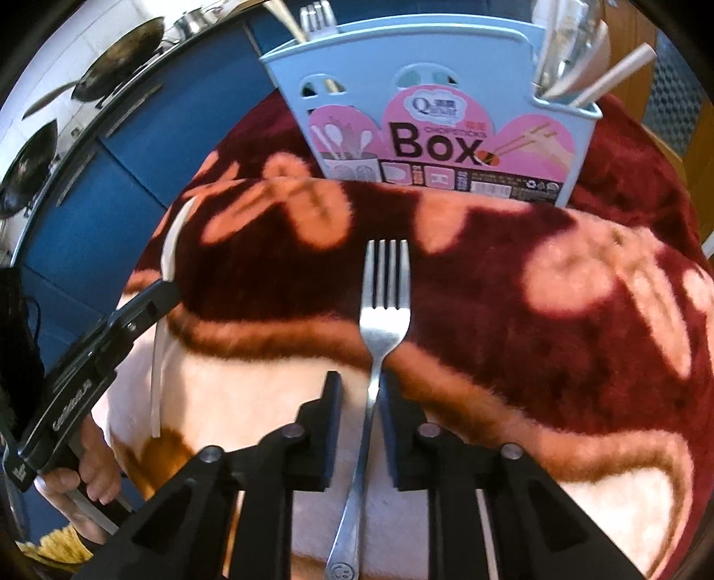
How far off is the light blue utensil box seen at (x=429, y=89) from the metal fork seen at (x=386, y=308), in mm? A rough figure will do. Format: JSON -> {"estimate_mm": 114}
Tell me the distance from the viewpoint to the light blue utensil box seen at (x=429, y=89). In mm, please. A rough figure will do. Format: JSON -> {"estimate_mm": 98}
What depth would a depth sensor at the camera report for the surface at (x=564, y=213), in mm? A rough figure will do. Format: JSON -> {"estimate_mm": 127}
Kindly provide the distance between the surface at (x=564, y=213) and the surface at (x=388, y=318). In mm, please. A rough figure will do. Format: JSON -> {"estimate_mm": 131}
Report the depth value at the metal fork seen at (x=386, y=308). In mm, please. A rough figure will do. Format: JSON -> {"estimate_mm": 133}
